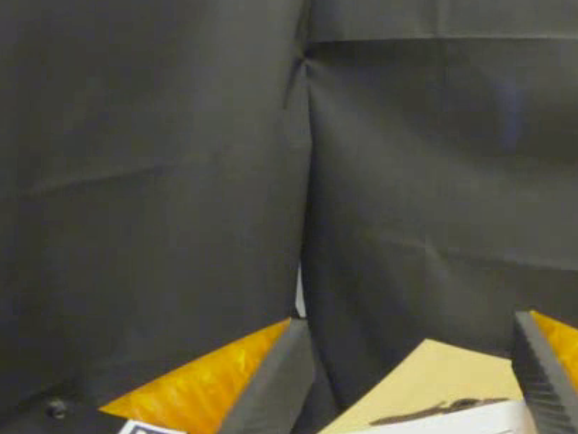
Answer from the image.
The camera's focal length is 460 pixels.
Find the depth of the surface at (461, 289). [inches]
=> The depth is 29.7 inches.
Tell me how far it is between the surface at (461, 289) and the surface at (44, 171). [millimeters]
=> roughly 719 millimeters
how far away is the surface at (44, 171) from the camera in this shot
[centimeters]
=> 62.2 centimeters.
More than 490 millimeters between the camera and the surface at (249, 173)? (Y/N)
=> Y.
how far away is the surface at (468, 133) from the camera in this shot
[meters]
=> It's roughly 0.669 meters from the lens.
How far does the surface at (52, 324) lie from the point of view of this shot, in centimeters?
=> It's 68.3 centimeters away.
